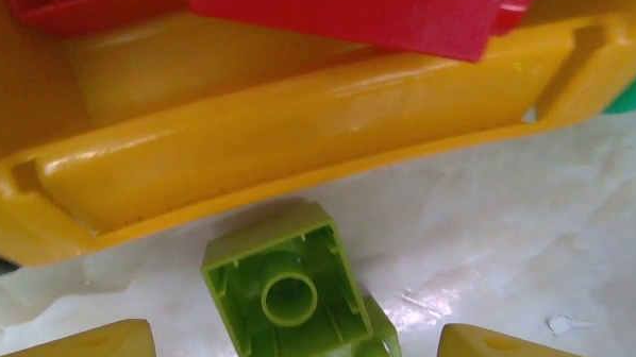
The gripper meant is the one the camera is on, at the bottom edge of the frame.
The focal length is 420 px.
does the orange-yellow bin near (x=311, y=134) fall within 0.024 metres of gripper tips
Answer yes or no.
No.
